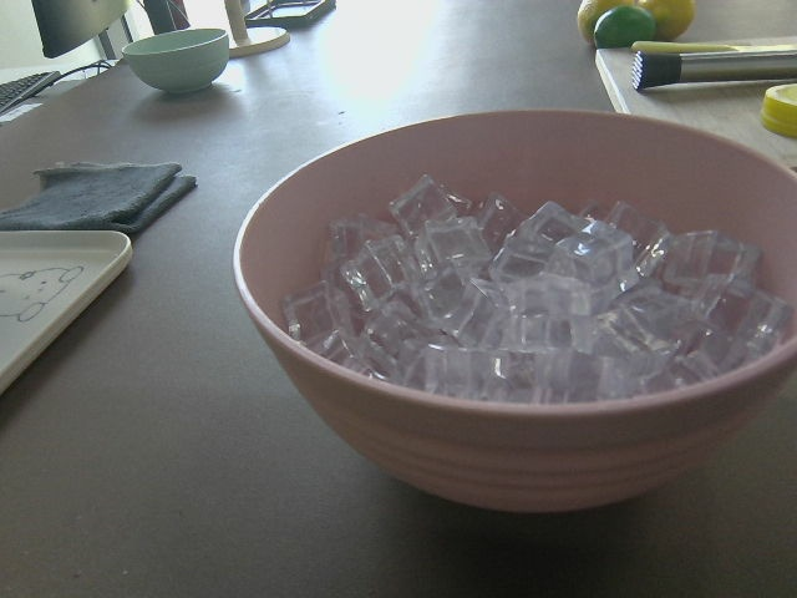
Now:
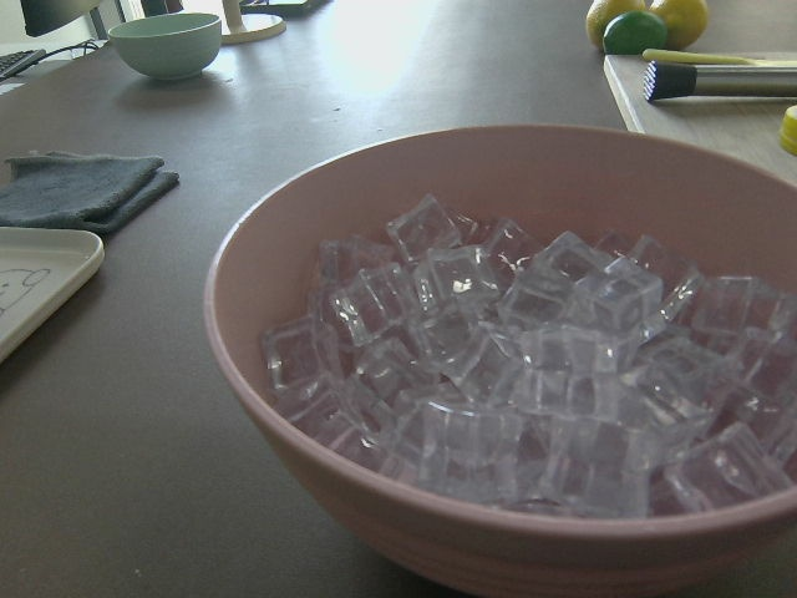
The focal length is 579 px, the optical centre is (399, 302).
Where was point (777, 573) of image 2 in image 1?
[749, 493]
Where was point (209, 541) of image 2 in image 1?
[243, 487]
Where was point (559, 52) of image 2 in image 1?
[553, 49]
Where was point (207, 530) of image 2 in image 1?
[240, 478]
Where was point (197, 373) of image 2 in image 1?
[223, 350]
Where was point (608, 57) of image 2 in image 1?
[599, 51]
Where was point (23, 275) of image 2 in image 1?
[59, 273]
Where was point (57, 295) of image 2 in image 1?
[92, 288]
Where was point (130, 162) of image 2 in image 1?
[150, 169]
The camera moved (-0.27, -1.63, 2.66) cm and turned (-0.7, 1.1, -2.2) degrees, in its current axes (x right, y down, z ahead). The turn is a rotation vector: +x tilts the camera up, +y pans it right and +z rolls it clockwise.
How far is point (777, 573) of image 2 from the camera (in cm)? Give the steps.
Same point in image 1: (749, 493)
Lens distortion: small
Without the rotation = (749, 493) rotated by (0.7, -1.1, 2.2) degrees = (725, 496)
Parallax in y = 496 − 573 = -77 px
Pixels from centre = 496 − 302 = 194 px
Depth = (focal length × move down − pixels from centre × move ahead) / parallax = (579 × (-1.63) − 194 × 2.66) / (-77) = (-943.77 − 516.04) / (-77) = -1459.81 / (-77) = 19.0 cm
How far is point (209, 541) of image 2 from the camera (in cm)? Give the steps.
Same point in image 1: (243, 487)
Lens distortion: small
Without the rotation = (243, 487) rotated by (0.7, -1.1, 2.2) degrees = (225, 474)
Parallax in y = 474 − 541 = -67 px
Pixels from centre = 474 − 302 = 172 px
Depth = (focal length × move down − pixels from centre × move ahead) / parallax = (579 × (-1.63) − 172 × 2.66) / (-67) = (-943.77 − 457.52) / (-67) = -1401.29 / (-67) = 20.9 cm
